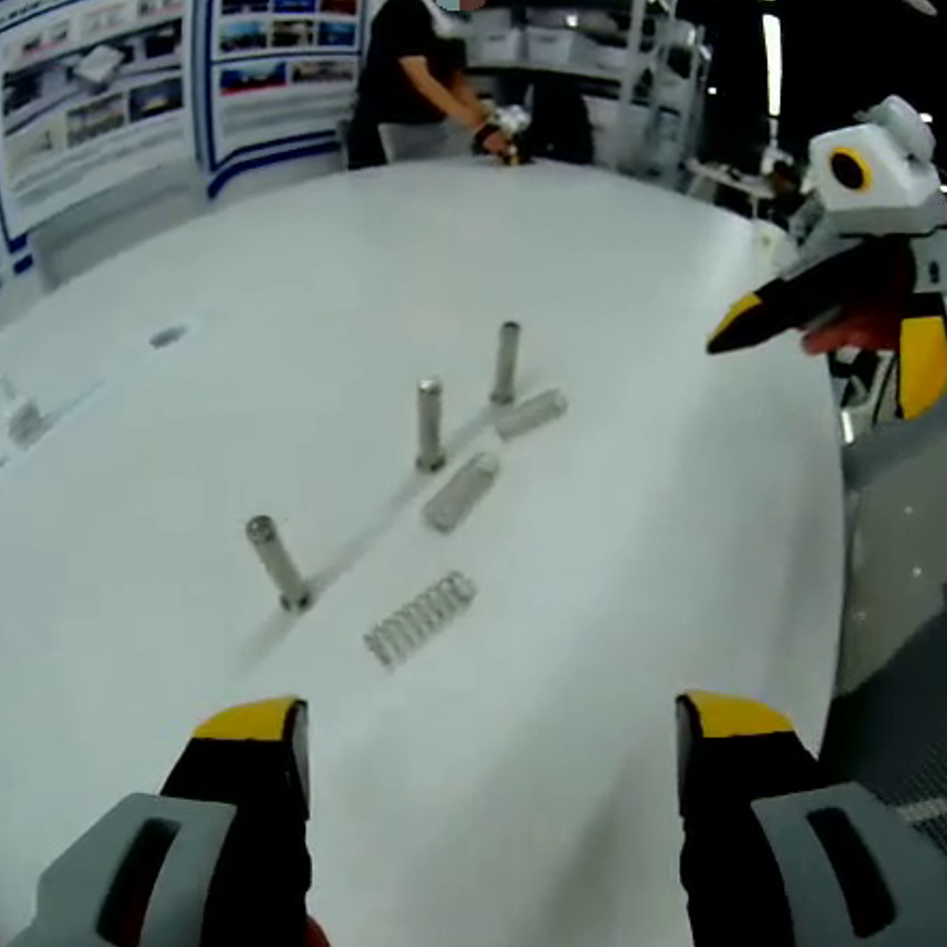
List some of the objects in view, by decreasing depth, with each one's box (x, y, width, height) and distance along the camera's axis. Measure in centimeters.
metal rod: [490, 323, 32, 83], 29.5 cm
metal rod: [417, 378, 30, 94], 24.9 cm
metal spring: [363, 571, 114, 96], 18.9 cm
metal rod: [246, 515, 66, 96], 15.3 cm

